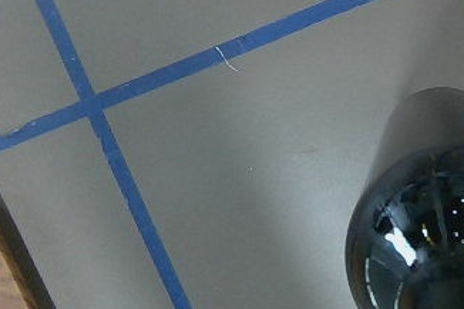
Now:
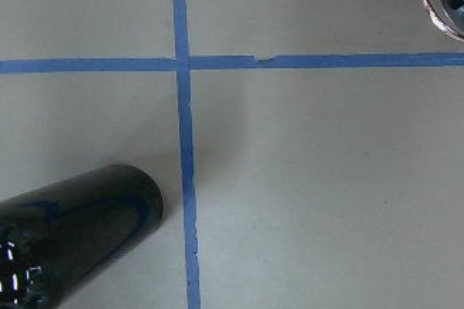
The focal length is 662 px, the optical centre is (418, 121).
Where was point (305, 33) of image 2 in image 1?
out of view
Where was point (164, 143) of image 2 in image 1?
out of view
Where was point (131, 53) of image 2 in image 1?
out of view
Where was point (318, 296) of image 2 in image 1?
out of view
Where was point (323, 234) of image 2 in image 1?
out of view
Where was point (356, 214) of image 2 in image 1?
out of view
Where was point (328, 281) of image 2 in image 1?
out of view
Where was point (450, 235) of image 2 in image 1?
out of view
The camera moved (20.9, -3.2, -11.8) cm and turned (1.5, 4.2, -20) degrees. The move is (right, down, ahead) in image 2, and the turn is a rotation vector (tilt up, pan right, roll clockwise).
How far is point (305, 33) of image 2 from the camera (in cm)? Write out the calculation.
Same point in image 1: out of view, so can't triangulate
Estimated depth ≈ 49.4 cm
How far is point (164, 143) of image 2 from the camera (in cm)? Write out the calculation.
Same point in image 1: out of view, so can't triangulate
Estimated depth ≈ 50.7 cm
